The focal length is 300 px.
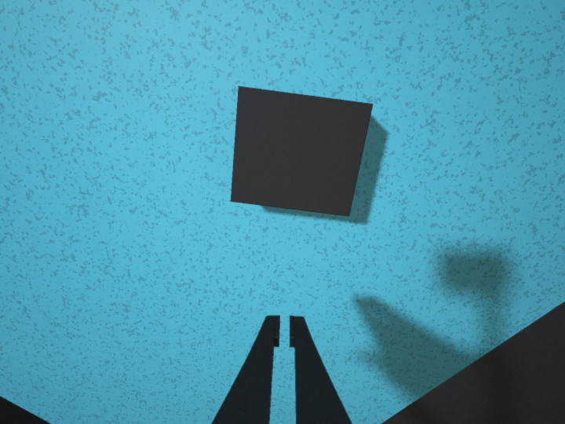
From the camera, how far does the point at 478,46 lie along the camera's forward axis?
0.216 meters

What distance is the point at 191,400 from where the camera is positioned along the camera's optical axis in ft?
1.121

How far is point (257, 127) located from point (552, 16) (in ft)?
0.713

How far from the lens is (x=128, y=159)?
250mm

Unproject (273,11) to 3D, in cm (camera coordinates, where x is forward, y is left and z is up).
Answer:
(21.2, 0.6, 14.0)

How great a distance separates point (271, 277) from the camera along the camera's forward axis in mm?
285

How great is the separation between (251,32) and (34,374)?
1.351 ft

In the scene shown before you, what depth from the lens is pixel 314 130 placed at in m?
0.196

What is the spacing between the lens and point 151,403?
0.344 metres

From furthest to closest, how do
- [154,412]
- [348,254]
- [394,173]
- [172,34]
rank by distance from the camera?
[154,412] > [348,254] > [394,173] > [172,34]

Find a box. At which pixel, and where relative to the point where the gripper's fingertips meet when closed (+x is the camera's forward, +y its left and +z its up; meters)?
(297, 150), offset (0.050, -0.009, 0.094)

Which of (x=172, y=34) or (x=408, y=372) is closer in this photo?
(x=172, y=34)

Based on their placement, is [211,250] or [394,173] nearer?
[394,173]

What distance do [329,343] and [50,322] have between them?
285 mm

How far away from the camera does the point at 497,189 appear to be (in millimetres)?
251

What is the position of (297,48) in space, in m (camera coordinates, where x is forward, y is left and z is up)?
(0.219, -0.011, 0.118)

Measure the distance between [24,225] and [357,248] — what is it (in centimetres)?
29.9

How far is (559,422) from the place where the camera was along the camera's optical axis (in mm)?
1330
